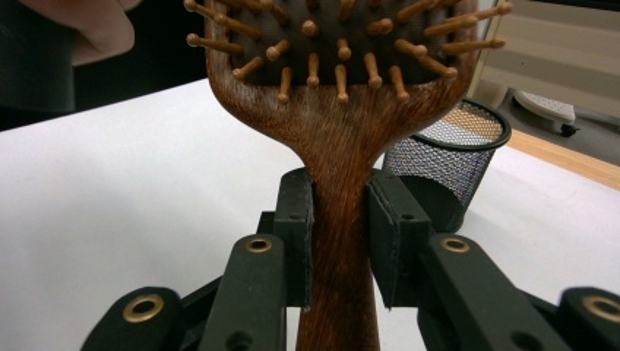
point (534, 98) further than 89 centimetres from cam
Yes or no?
Yes.
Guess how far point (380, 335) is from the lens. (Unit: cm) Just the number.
20.9
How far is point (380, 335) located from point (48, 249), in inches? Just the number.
10.4
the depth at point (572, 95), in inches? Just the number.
45.8
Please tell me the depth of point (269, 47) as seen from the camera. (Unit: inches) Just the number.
3.0
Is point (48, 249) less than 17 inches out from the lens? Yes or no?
Yes.
